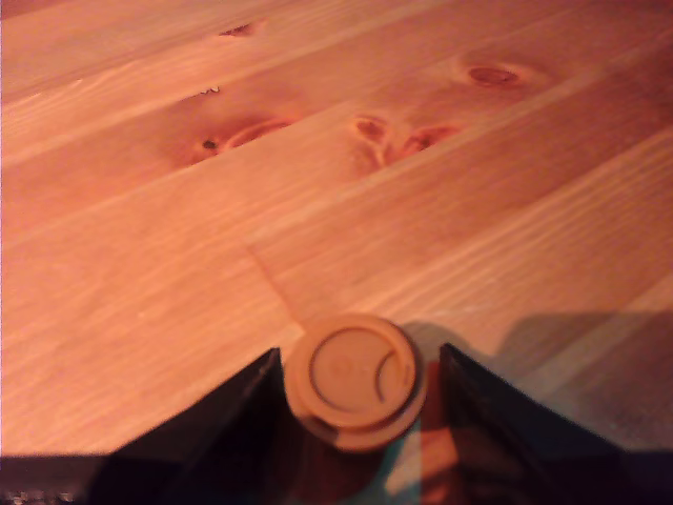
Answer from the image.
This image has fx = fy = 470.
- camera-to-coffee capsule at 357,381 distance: 0.102 m
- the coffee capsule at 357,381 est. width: 0.031 m
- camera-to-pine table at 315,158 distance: 0.193 m
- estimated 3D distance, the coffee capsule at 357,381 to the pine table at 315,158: 0.114 m
